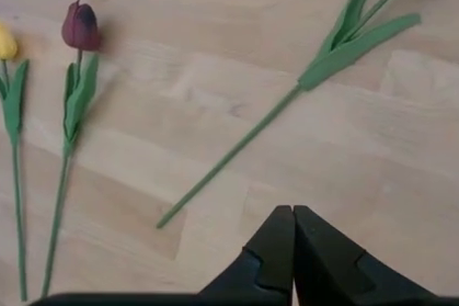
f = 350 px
Q1. Length of the dark red tulip at (80, 30)?
A) 4.3 cm
B) 7.7 cm
A1. A)

Q2. what is distance between the long stem at (66, 150) and the dark red tulip at (80, 30)
A) 27.0 cm
B) 5.7 cm
C) 12.5 cm
A2. C)

Q3. Pick the nearer of the green stem at (293, 94) and the dark red tulip at (80, 30).
A) the dark red tulip
B) the green stem
A3. B)

